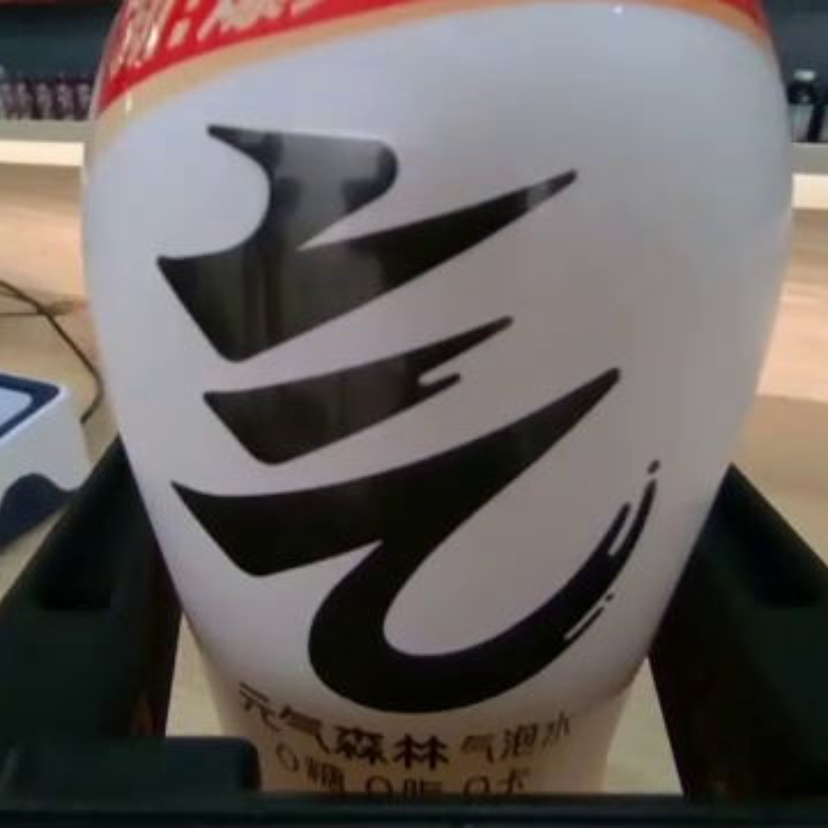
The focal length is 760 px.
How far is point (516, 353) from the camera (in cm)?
6.3
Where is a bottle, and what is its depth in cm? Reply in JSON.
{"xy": [428, 530], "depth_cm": 6.9}
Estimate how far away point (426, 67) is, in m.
0.057
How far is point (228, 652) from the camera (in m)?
0.086
